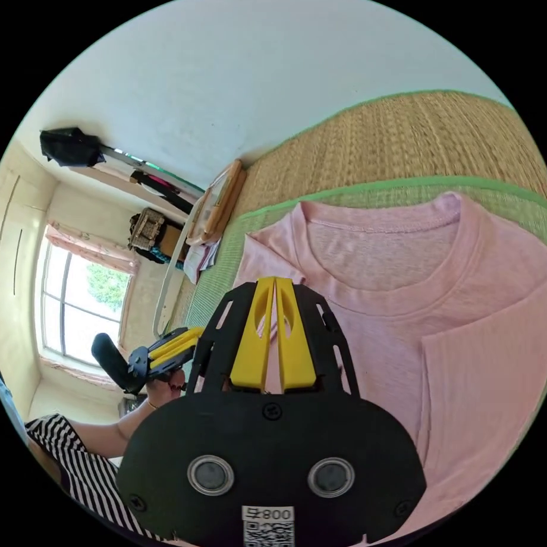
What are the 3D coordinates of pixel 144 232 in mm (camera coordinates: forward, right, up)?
(1376, -1317, 430)

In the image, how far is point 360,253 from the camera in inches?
6.03

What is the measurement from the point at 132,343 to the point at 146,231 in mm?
1819

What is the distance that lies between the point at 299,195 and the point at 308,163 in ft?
0.25

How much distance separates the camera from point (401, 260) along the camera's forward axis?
0.395 feet

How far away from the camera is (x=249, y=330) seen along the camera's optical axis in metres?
0.08

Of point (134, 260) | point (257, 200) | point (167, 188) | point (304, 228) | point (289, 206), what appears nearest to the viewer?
point (304, 228)

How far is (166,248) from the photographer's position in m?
1.64

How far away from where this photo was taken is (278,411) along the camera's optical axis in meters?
0.04

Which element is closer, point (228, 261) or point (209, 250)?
point (228, 261)

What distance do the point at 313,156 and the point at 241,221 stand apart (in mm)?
226

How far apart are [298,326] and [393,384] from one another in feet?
0.34

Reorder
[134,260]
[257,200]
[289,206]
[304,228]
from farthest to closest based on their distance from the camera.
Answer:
[134,260] > [257,200] > [289,206] > [304,228]

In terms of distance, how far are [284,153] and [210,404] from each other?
0.47 meters

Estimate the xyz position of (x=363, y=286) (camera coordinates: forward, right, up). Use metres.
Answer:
(0.141, 0.083, -0.012)

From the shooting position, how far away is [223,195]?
44.4 cm

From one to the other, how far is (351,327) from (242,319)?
0.11m

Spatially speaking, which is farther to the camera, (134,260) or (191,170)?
(134,260)

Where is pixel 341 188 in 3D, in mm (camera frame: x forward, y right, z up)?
(195, 90, 113)

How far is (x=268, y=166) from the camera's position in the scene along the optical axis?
0.40 metres

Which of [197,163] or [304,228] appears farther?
[197,163]

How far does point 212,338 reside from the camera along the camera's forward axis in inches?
2.84

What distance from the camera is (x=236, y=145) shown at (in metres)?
0.44
